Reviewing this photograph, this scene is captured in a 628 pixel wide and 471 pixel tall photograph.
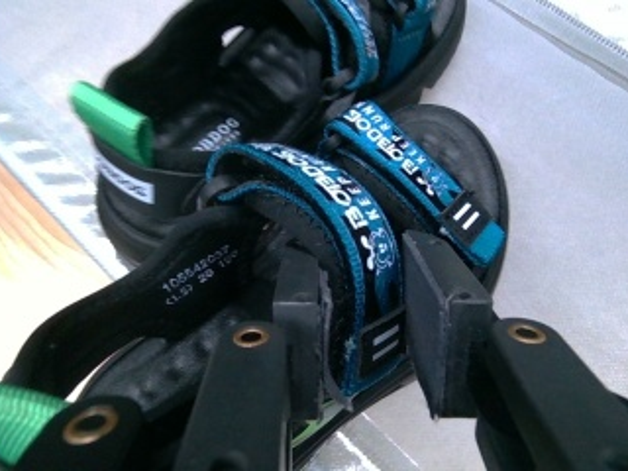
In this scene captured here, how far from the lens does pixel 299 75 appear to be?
18.5cm

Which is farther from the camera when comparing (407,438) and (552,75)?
(552,75)

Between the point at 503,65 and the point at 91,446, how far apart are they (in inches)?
8.60

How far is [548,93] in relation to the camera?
0.195 meters

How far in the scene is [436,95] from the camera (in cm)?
20.0

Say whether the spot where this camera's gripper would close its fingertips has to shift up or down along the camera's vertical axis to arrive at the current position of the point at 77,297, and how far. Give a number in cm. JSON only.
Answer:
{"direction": "down", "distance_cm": 4.8}

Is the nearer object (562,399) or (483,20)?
(562,399)

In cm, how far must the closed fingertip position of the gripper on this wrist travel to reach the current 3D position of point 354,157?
3.1

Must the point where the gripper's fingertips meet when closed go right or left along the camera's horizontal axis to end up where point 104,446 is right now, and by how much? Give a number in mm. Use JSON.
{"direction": "left", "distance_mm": 38}

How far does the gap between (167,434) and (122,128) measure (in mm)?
71

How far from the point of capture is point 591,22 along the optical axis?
0.661ft

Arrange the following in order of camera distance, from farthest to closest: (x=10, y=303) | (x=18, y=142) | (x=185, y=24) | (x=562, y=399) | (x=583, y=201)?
(x=10, y=303) → (x=18, y=142) → (x=583, y=201) → (x=185, y=24) → (x=562, y=399)

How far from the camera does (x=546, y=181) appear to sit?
0.184 m

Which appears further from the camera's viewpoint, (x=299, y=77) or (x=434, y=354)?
(x=299, y=77)

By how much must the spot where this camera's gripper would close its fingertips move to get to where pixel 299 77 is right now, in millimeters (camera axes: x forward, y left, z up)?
(72, 19, 75)

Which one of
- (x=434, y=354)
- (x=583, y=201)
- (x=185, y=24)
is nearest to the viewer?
(x=434, y=354)

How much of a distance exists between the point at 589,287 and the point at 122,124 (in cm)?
17.9

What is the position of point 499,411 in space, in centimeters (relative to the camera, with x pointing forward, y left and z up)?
(6.4, -2.8, -2.7)

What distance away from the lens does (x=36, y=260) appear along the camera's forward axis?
390mm

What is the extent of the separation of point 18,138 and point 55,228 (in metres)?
0.221

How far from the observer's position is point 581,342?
165mm

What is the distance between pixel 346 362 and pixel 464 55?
0.174m

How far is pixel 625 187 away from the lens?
18.0 centimetres

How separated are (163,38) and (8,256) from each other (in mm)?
340

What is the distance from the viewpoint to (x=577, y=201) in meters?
0.180

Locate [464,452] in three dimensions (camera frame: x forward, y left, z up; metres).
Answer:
(0.157, -0.056, -0.081)

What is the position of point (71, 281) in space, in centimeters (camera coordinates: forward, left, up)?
(38.2, 21.4, -4.1)
